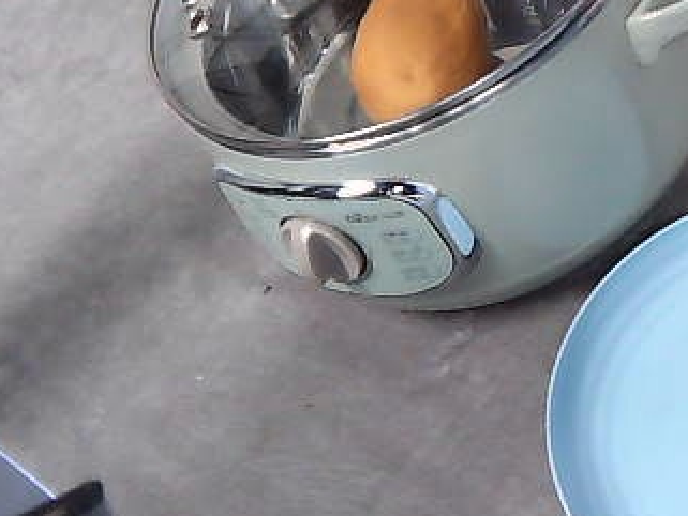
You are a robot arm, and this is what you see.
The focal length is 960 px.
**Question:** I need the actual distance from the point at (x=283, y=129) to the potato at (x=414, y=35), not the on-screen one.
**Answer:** About 9.7 centimeters, straight-line.

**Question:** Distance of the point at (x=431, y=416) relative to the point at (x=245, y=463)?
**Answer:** Around 9.9 centimeters, point to point.

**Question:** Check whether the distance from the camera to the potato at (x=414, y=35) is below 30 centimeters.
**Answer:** No.

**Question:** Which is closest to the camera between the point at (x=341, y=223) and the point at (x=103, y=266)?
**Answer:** The point at (x=341, y=223) is closer.

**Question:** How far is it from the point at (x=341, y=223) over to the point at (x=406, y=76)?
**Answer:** That's roughly 8.5 centimeters.

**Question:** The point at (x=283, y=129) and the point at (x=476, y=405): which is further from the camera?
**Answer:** The point at (x=283, y=129) is further.

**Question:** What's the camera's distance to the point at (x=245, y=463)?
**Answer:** Depth: 48.0 centimeters.

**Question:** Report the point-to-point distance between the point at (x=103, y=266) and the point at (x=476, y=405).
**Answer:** My estimate is 28.0 centimeters.

